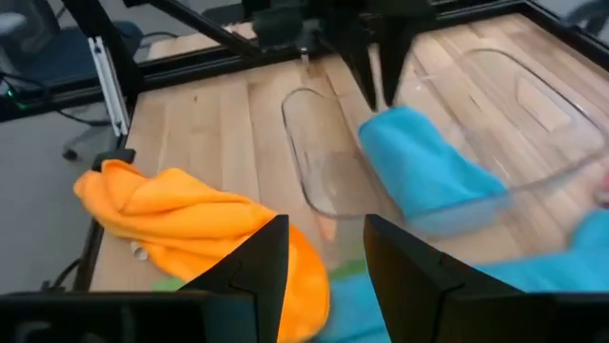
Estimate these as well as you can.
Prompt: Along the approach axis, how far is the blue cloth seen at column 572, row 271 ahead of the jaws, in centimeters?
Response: 12.5 cm.

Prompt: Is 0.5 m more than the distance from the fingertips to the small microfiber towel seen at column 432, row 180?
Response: Yep.

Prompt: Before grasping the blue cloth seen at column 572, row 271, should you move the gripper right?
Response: Yep.

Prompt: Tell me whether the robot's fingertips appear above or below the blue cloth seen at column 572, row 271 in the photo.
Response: Above.

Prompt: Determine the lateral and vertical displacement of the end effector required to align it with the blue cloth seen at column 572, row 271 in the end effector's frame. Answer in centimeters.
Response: Right 22.7 cm, then down 11.8 cm.

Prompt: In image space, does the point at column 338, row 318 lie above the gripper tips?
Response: Nope.

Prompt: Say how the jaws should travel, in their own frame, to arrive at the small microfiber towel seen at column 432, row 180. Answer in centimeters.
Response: Right 11.9 cm, then down 5.8 cm, then forward 18.7 cm.

